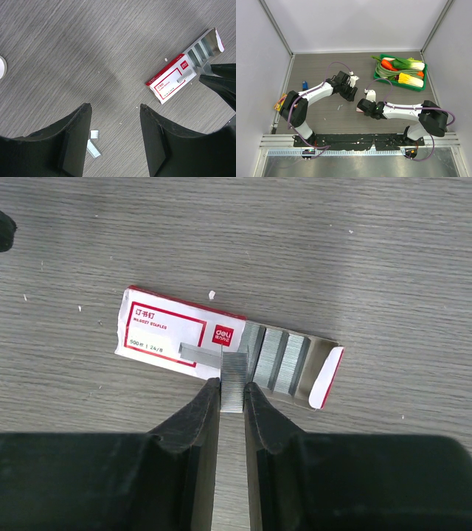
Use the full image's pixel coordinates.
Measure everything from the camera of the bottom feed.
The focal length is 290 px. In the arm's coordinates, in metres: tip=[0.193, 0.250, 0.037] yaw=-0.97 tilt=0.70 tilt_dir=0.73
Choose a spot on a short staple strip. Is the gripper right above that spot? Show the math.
Short staple strip: pixel (234, 370)
Spot straight below the gripper: (231, 388)
Error right in the picture ≈ 0.002 m
Error up in the picture ≈ 0.012 m
Picture right, in the arm's axes = (cos(yaw), sin(yaw)) = (cos(-0.97), sin(-0.97)) = (0.565, -0.825)
Picture up, in the arm's axes = (-sin(yaw), cos(yaw)) = (0.825, 0.565)
Move = error right × picture right + error up × picture up = 0.002 × (0.565, -0.825) + 0.012 × (0.825, 0.565) = (0.011, 0.005) m
Target = tip + move = (0.193, 0.250) + (0.011, 0.005) = (0.204, 0.255) m
Length of the move = √(0.011² + 0.005²) = 0.012 m
Lined up (within 0.02 m)? 0.012 < 0.02, so yes
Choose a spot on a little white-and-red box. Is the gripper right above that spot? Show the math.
Little white-and-red box: pixel (166, 328)
Spot straight below the gripper: (231, 388)
Error right in the picture ≈ -0.037 m
Error up in the picture ≈ 0.029 m
Picture right, in the arm's axes = (cos(yaw), sin(yaw)) = (cos(-0.97), sin(-0.97)) = (0.565, -0.825)
Picture up, in the arm's axes = (-sin(yaw), cos(yaw)) = (0.825, 0.565)
Move = error right × picture right + error up × picture up = -0.037 × (0.565, -0.825) + 0.029 × (0.825, 0.565) = (0.003, 0.047) m
Target = tip + move = (0.193, 0.250) + (0.003, 0.047) = (0.196, 0.297) m
Length of the move = √(0.003² + 0.047²) = 0.047 m
Lined up (within 0.02 m)? 0.047 ≥ 0.02, so no
